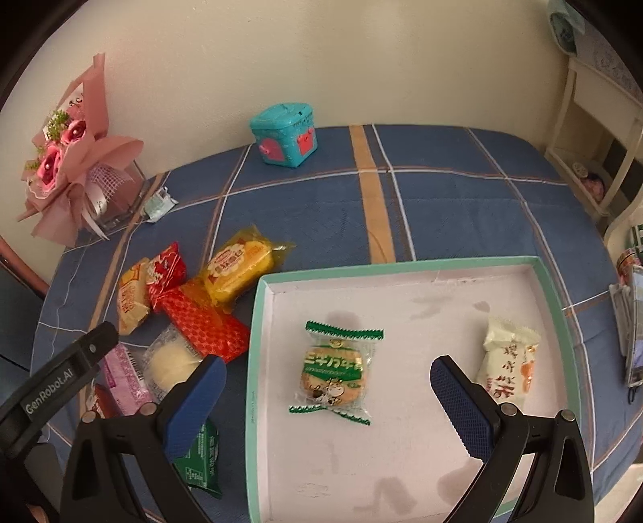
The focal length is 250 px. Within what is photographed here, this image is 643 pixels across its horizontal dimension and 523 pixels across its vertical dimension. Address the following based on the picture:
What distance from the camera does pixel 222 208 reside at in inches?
12.39

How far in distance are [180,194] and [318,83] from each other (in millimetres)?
311

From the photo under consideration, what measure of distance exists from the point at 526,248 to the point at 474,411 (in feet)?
0.879

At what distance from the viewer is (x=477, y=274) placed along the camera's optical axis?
21.5 cm

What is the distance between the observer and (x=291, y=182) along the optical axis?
1.065ft

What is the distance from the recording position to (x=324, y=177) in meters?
0.317

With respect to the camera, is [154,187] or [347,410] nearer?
[347,410]

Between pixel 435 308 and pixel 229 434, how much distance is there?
0.724 feet

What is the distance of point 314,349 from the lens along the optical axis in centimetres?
18.8

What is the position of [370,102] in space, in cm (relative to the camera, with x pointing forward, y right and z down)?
(35.5, 8.1, -32.7)

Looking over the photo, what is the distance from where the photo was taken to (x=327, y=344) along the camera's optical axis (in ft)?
0.611

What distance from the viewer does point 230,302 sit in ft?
0.727

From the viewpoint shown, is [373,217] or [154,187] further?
[154,187]

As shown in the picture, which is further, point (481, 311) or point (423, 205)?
point (423, 205)

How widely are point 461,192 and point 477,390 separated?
290 millimetres

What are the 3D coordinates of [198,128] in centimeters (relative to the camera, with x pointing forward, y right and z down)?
(36.8, -25.1, -30.4)

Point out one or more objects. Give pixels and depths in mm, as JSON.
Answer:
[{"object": "cream pack", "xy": [508, 364], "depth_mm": 156}, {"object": "green biscuit pack", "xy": [334, 372], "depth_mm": 176}, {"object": "mint-rimmed white tray", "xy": [402, 266], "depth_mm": 210}]

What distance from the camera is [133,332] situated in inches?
9.58
